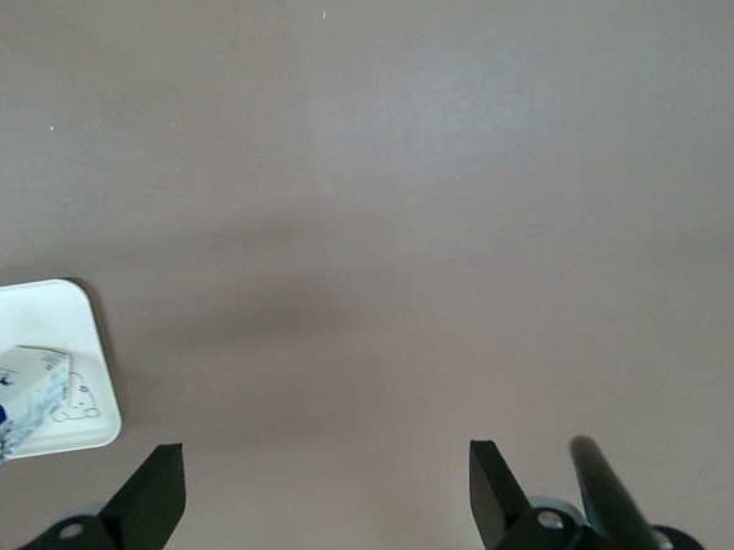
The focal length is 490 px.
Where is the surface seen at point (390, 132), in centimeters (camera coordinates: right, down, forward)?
(2.6, -16.0, 54.2)

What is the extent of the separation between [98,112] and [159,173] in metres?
0.09

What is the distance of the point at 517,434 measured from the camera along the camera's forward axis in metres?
0.63

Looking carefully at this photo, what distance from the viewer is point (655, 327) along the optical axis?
23.78 inches

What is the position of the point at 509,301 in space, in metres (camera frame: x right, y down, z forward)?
(0.172, 0.032, 0.591)

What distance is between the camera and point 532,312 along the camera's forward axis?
0.59m

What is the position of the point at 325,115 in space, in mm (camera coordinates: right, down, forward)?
(-47, -177, 536)

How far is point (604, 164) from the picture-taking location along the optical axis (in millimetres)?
556

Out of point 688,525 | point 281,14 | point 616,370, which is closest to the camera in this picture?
point 281,14

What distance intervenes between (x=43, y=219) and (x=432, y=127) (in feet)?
1.52

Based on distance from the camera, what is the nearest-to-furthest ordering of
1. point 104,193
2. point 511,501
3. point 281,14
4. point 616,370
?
point 511,501
point 281,14
point 104,193
point 616,370

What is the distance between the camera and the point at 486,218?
0.57 metres

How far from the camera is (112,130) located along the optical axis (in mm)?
533

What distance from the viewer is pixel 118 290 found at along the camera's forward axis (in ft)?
1.89

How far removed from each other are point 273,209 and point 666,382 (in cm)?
54.0

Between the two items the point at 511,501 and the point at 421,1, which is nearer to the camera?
the point at 511,501

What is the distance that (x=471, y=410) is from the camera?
2.045ft

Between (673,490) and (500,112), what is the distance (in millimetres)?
557

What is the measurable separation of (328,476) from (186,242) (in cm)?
35.4

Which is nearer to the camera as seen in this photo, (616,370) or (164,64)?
(164,64)

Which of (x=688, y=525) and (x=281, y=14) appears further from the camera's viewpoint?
(x=688, y=525)

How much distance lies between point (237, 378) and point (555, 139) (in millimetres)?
474

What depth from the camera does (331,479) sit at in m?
0.64
